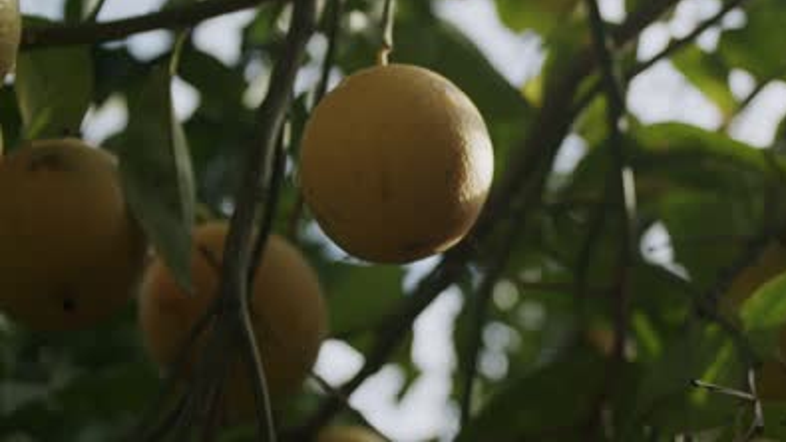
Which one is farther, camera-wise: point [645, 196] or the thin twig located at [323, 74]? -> Point [645, 196].
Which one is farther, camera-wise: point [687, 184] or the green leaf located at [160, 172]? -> Point [687, 184].
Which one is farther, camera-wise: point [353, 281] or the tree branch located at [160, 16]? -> Point [353, 281].
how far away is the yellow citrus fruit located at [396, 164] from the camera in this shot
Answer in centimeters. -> 85.6 cm.
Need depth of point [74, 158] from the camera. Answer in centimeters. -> 97.7 cm.
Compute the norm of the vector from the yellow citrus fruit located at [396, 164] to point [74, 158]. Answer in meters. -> 0.185 m.
